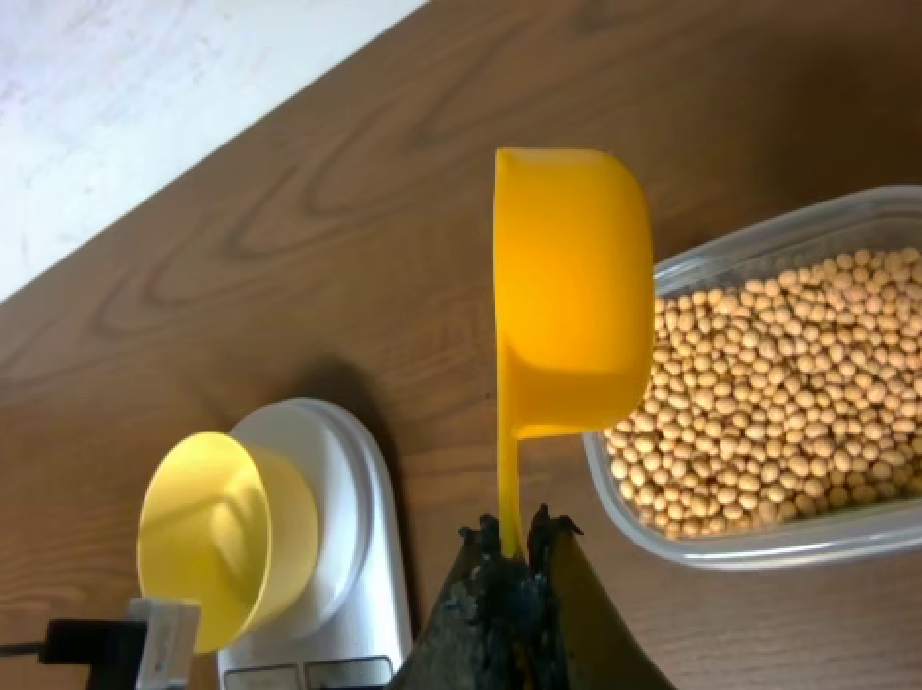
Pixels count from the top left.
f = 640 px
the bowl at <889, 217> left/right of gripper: Right
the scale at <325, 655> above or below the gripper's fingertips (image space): Below
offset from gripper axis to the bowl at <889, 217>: Right by 135 mm; up by 21 mm
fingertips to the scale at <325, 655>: Left by 103 mm; down by 243 mm; forward by 189 mm
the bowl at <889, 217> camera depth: 222 mm
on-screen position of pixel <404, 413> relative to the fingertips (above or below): Above
